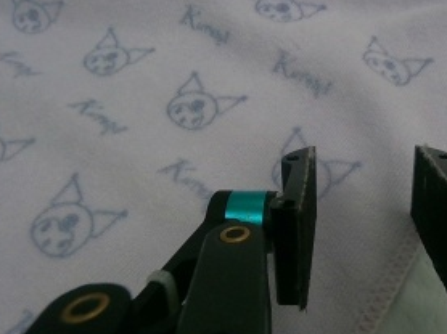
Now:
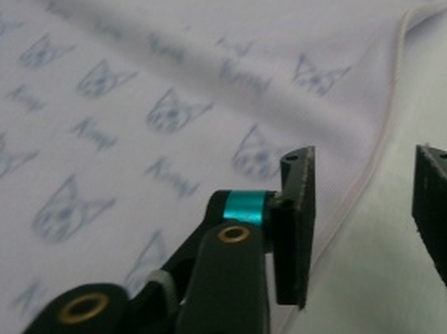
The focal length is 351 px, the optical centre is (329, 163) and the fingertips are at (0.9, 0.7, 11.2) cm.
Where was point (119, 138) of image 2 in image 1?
[134, 128]
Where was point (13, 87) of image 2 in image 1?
[6, 55]
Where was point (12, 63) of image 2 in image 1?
[7, 25]
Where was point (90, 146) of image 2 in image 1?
[99, 135]
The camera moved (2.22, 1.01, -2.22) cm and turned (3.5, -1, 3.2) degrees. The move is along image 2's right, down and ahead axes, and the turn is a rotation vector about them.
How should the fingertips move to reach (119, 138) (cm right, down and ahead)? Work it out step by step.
Match in image 1: (134, 128)
Lens distortion: small
With the camera's turn undone = (134, 128) rotated by (-3.5, 1, -3.2) degrees = (142, 160)
Parallax in x = 142 − 119 = 23 px
Pixels from centre = 142 − 329 = -187 px
Depth = (focal length × move right − pixels from centre × move ahead) ÷ parallax = (351 × 2.22 − (-187) × (-2.22)) ÷ 23 = (779.22 − 415.14) ÷ 23 = 364.08 ÷ 23 = 15.8 cm
Right of the camera = (x − centre x) × depth ÷ focal length = (119 − 329) × 15.8 ÷ 351 = -9.5 cm
Down from the camera = (y − centre y) × depth ÷ focal length = (138 − 163) × 15.8 ÷ 351 = -1.1 cm
From the fingertips = (right, down, depth) − fingertips = (-9.5, -1.1, 15.8) − (0.9, 0.7, 11.2) = (-10.4, -1.8, 4.6) cm
Is that point where the fingertips would close? no
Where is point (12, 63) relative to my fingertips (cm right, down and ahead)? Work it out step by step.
Match in image 1: (7, 25)
Lens distortion: small
With the camera's turn undone = (7, 25) rotated by (-3.5, 1, -3.2) degrees = (18, 68)
Parallax in x = 18 − 12 = 6 px, too small to triangulate
Depth ≈ 20.1 cm
Right of the camera ≈ -18.3 cm
Down from the camera ≈ -5.8 cm
From the fingertips = (right, down, depth) − fingertips = (-18.3, -5.8, 20.1) − (0.9, 0.7, 11.2) = (-19.2, -6.5, 8.9) cm
Is that point where the fingertips would close? no
